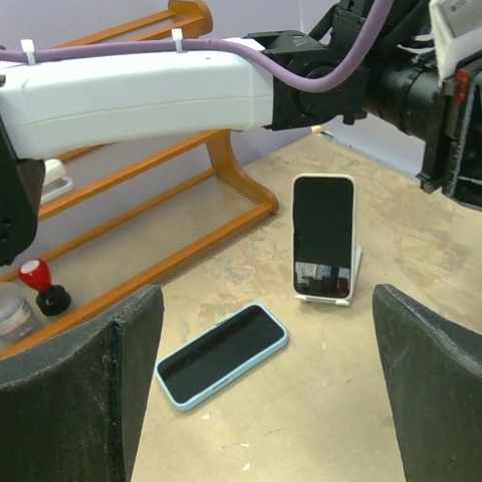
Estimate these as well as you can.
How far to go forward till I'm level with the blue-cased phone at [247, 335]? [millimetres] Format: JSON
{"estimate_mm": 162}
